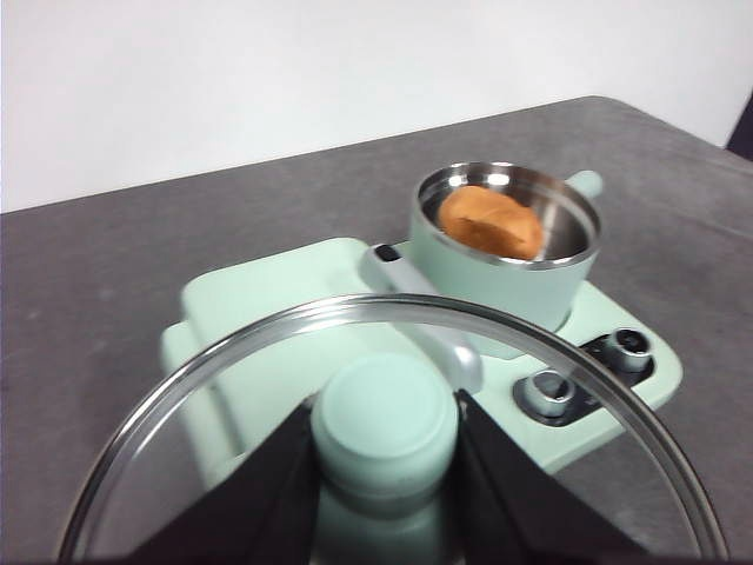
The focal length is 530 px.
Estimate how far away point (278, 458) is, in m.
0.091
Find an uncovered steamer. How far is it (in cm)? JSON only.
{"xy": [505, 265], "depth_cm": 39.1}
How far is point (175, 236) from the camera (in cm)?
61.9
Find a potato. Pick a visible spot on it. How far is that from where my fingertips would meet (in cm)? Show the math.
Where the fingertips would meet: at (389, 411), depth ≈ 12.3 cm
Potato: at (491, 221), depth ≈ 44.3 cm
Forward = object depth - fingertip depth = 44.3 - 12.3 = 32.0 cm
Right of the fingertips ≈ 8.7 cm
Down from the fingertips ≈ -8.1 cm
Total distance = √(forward² + right² + down²) = √(32.0² + 8.7² + (-8.1)²) = 34.1 cm
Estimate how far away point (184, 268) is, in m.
0.575
